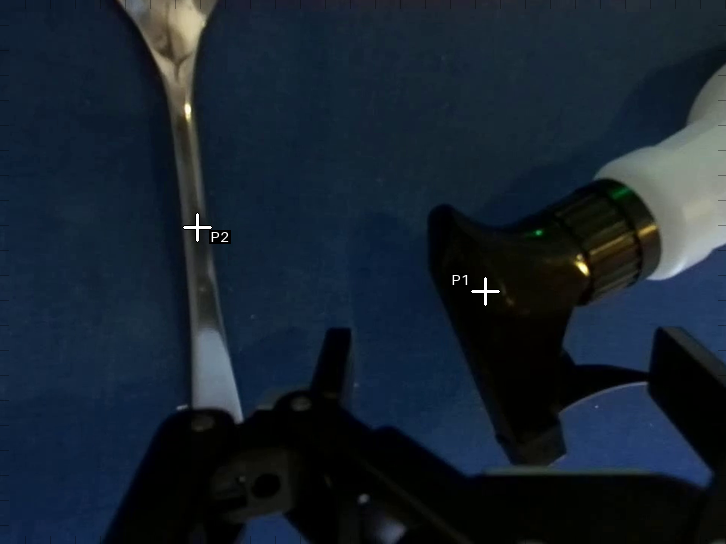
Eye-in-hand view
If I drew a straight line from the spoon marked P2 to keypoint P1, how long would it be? Best guess: 7.7 centimetres.
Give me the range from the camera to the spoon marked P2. Depth: 15.0 centimetres.
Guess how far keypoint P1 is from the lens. I'd estimate 13.5 centimetres.
